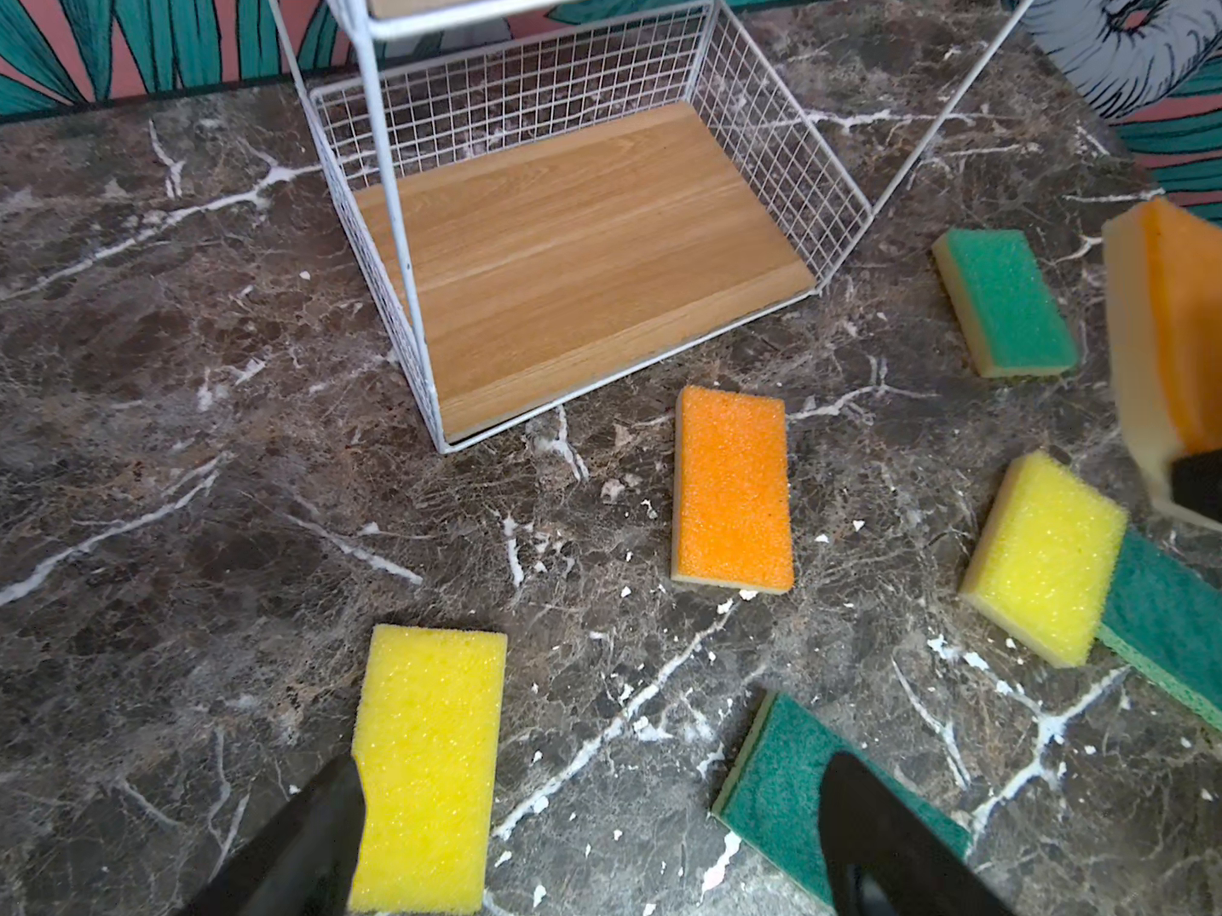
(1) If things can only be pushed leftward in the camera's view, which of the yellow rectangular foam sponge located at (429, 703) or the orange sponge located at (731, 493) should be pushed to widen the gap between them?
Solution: The yellow rectangular foam sponge.
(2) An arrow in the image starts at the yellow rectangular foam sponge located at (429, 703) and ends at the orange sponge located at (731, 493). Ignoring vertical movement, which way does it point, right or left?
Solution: Right.
